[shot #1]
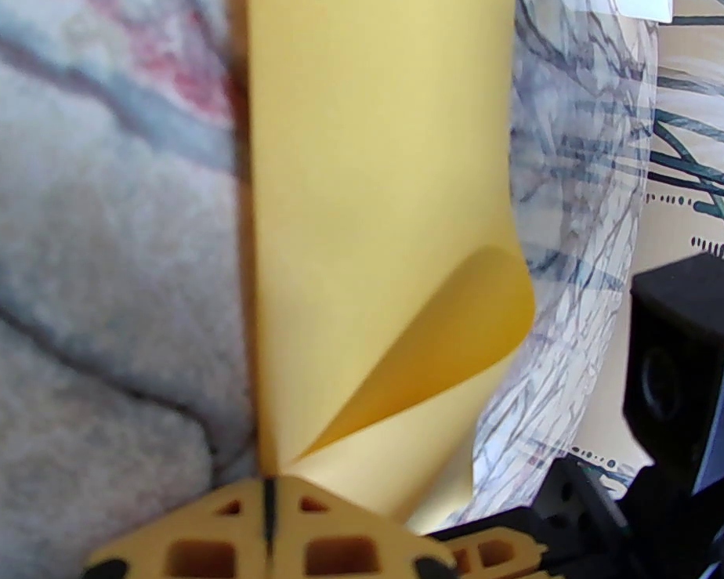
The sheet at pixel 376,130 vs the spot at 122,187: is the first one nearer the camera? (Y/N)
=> N
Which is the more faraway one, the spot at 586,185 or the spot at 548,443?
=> spot at 548,443
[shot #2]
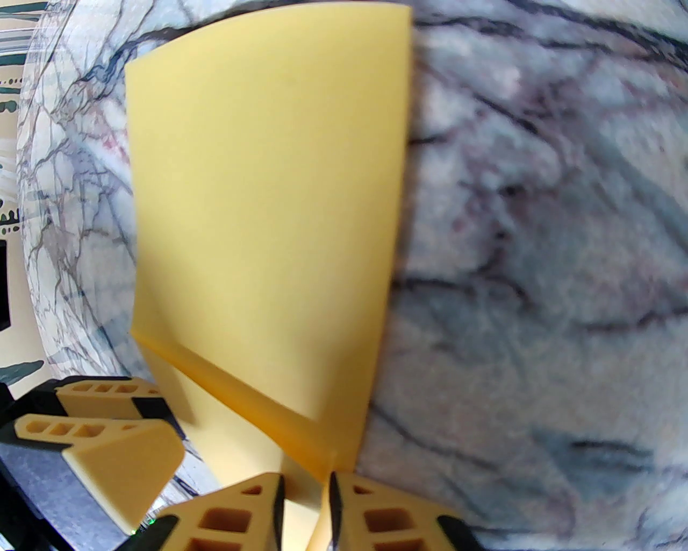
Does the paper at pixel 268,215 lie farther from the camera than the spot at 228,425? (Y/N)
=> N
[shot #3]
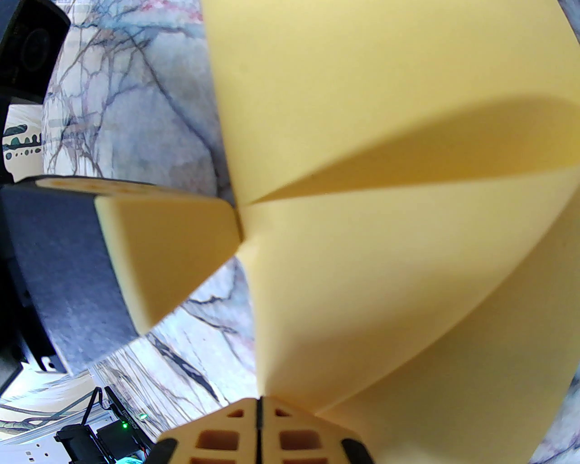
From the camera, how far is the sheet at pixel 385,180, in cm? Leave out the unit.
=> 5.9
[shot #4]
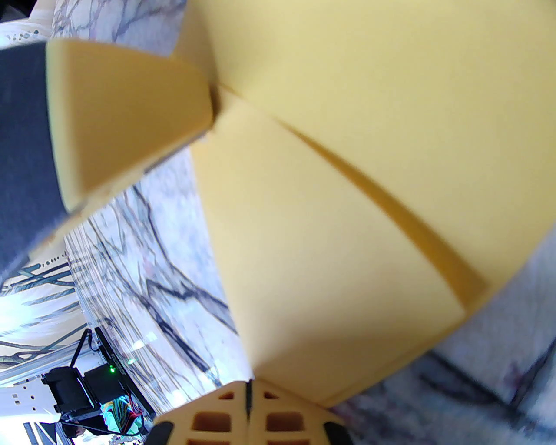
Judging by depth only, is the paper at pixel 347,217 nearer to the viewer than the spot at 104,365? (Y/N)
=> Y
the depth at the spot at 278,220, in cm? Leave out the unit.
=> 6.4
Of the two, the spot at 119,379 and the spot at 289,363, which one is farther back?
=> spot at 119,379
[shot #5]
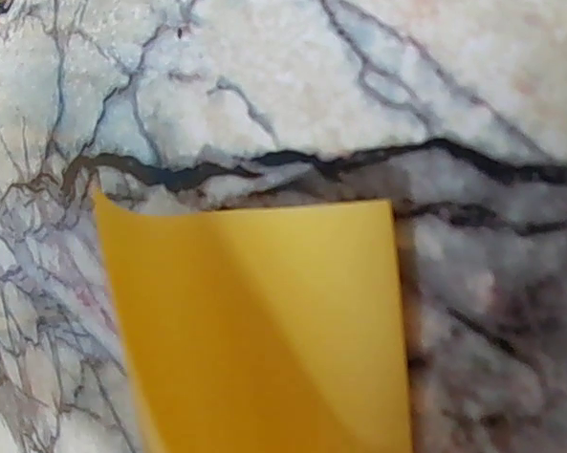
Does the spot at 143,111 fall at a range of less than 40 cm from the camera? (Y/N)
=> Y
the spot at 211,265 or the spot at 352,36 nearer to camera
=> spot at 352,36
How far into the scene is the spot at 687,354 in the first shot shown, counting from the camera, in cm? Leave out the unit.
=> 9.2
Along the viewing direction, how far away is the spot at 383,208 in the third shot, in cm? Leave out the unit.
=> 6.1
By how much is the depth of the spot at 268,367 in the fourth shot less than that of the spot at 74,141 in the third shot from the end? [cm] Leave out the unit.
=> 13.2
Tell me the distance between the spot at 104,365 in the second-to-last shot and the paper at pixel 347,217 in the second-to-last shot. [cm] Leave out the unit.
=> 47.7
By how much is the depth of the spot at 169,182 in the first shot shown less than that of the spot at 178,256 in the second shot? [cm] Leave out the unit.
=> 4.9
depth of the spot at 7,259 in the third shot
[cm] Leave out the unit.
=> 6.4
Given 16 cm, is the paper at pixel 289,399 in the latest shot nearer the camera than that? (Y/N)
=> Y
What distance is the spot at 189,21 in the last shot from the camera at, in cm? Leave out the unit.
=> 14.1
